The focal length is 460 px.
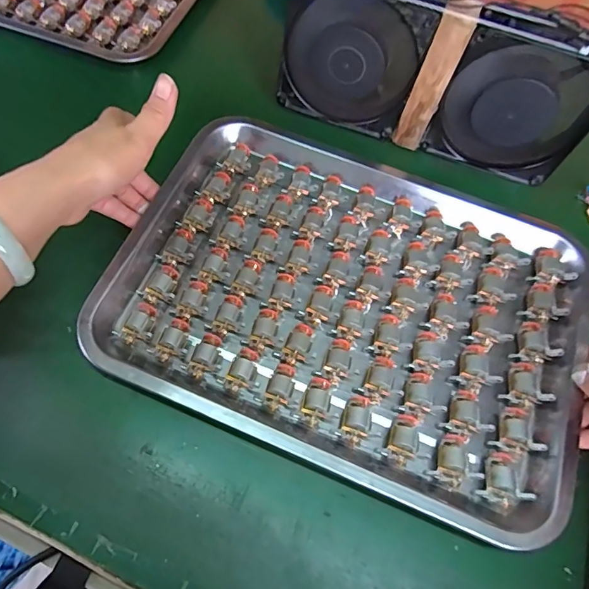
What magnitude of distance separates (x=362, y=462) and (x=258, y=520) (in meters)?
0.079

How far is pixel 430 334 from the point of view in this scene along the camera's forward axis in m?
0.354

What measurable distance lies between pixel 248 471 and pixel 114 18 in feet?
1.609

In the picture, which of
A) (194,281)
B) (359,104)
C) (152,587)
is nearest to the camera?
(152,587)

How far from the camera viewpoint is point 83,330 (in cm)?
32.0

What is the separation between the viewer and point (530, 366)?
0.350 meters

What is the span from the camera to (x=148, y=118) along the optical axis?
313mm

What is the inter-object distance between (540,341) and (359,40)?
28.6 cm

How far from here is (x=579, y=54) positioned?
368mm

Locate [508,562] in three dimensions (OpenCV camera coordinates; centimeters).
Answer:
(13.3, 16.9, 29.4)

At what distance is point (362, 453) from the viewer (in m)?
0.316

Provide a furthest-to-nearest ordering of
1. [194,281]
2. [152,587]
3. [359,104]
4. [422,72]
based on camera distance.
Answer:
[359,104] → [422,72] → [194,281] → [152,587]

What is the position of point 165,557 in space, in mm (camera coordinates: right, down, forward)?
(-79, 162, 270)

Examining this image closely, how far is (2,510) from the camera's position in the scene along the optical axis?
272 mm

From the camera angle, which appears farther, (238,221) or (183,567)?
(238,221)

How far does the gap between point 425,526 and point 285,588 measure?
3.86 inches

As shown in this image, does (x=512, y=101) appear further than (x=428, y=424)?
Yes

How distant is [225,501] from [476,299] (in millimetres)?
246

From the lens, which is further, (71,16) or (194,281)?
(71,16)

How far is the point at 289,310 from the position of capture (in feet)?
1.203

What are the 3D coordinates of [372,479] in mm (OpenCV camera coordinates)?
(48, 117, 288)

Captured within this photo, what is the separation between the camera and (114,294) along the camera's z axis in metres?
0.349

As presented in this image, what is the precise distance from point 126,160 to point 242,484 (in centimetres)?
22.6
